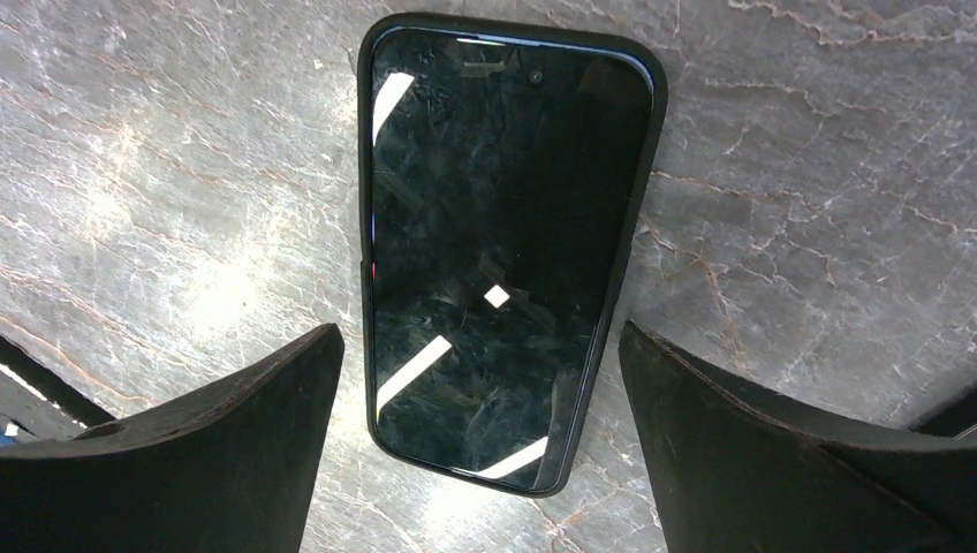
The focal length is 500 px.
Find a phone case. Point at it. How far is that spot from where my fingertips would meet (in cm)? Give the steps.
Where the fingertips would meet: pixel (479, 336), depth: about 14.9 cm
Phone case: pixel (466, 25), depth: about 11.5 cm
Ahead = object depth - fingertip depth = 11.5 - 14.9 = -3.4 cm
Right of the fingertips: about -0.3 cm
Down from the fingertips: about -7.6 cm
Total distance = sqrt(ahead^2 + right^2 + down^2) = sqrt((-3.4)^2 + (-0.3)^2 + (-7.6)^2) = 8.3 cm
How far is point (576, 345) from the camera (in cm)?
14.8
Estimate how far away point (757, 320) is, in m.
0.140
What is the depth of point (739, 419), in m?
0.081
